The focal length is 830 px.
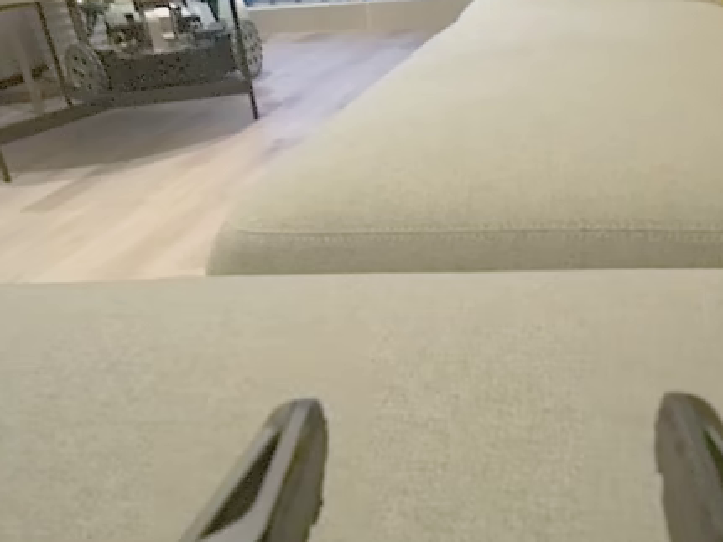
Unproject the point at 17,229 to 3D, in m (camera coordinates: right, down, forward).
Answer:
(-0.671, -0.082, 1.730)

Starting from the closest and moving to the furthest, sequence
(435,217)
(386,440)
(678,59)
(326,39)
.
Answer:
(386,440), (435,217), (678,59), (326,39)

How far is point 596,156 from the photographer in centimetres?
67.8

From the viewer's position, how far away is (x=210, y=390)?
0.380 metres

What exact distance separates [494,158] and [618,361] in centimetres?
39.8

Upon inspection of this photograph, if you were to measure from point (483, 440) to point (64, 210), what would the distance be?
5.330 ft

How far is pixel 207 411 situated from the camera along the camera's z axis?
0.364 m

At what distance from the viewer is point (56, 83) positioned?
2567 millimetres

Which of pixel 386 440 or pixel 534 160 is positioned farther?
pixel 534 160

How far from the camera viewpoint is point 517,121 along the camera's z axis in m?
0.789

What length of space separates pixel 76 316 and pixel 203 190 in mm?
1318

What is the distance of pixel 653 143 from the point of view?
2.267 ft

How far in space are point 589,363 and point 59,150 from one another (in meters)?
2.098

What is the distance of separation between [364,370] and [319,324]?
55 millimetres

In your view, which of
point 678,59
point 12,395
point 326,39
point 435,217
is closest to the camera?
point 12,395

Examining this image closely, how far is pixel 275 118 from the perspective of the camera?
7.234 ft

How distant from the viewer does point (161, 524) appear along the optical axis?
0.991 ft

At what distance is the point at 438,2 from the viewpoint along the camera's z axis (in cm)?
310.2

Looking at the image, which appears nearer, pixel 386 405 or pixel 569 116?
pixel 386 405

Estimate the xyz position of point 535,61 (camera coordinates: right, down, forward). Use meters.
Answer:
(0.219, -0.262, 1.012)

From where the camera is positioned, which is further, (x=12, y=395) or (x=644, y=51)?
(x=644, y=51)

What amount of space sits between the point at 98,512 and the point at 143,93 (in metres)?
2.176

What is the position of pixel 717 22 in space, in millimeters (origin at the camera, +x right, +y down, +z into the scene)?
(506, -355, 1118)
